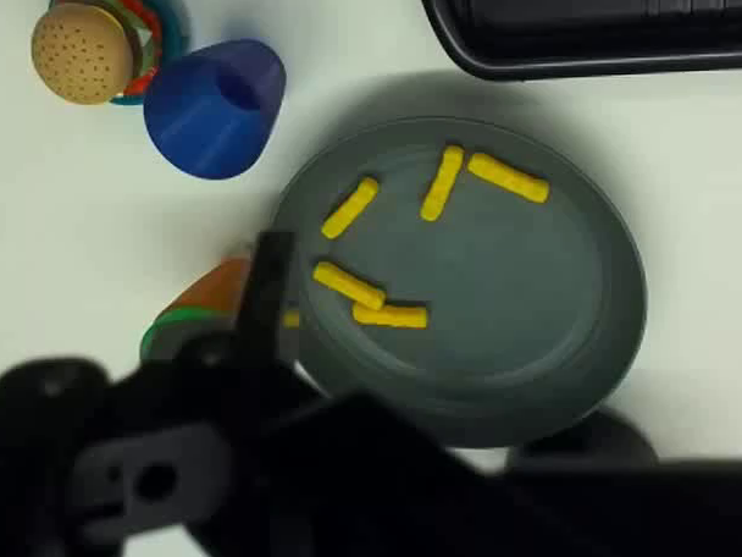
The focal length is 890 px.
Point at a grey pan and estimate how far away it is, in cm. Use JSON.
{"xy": [504, 279], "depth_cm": 60.0}
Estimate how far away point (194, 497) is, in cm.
11.7
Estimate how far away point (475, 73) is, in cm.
53.2
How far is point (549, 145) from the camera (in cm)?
56.4
